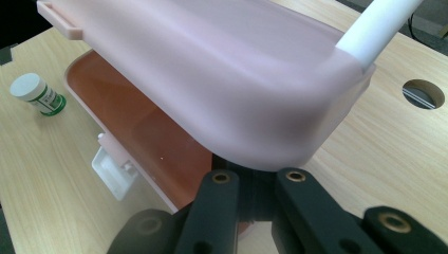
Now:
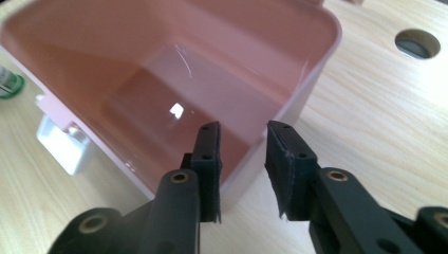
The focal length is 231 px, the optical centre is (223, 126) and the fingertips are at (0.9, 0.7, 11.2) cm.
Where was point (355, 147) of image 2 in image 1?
[361, 188]
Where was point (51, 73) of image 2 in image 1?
[98, 104]
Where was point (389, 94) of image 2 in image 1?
[395, 140]
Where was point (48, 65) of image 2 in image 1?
[97, 97]
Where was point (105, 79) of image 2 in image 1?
[138, 108]
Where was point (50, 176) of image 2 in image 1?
[83, 190]
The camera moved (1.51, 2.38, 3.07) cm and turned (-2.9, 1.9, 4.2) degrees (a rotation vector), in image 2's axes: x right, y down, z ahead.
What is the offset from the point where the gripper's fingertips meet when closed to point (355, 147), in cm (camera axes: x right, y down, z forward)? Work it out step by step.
Same point in image 1: (361, 188)
Lens distortion: small
With the camera's turn undone = (361, 188) rotated by (2.9, -1.9, -4.2) degrees = (353, 165)
Shift in y = 165 - 147 = 18 px
Pixels from centre = 165 - 126 = 39 px
Depth = (focal length · move down - pixels from centre · move ahead) / shift = (231 · 2.38 - 39 · 3.07) / 18 = (549.78 - 119.73) / 18 = 430.05 / 18 = 23.9 cm
Right of the camera = (x - centre x) · depth / focal length = (355 - 223) · 23.9 / 231 = 13.7 cm
Down from the camera = (y - centre y) · depth / focal length = (147 - 126) · 23.9 / 231 = 2.2 cm
Offset = (right, down, depth) - fingertips = (13.7, 2.2, 23.9) - (0.9, 0.7, 11.2) = (12.8, 1.5, 12.7) cm
Would closing now pinch that exact spot? no
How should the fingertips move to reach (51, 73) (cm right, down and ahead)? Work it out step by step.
Same point in image 1: (98, 104)
Lens distortion: small
With the camera's turn undone = (98, 104) rotated by (2.9, -1.9, -4.2) degrees = (85, 101)
Shift in x = 85 - 51 = 34 px
Pixels from centre = 85 - 223 = -138 px
Depth = (focal length · move right - pixels from centre · move ahead) / shift = (231 · 1.51 - (-138) · 3.07) / 34 = (348.81 - (-423.66)) / 34 = 772.47 / 34 = 22.7 cm
Right of the camera ≈ -17.2 cm
Down from the camera ≈ -5.3 cm
Offset = (right, down, depth) - fingertips = (-17.2, -5.3, 22.7) - (0.9, 0.7, 11.2) = (-18.1, -6.0, 11.5) cm
Would closing now pinch that exact spot? no
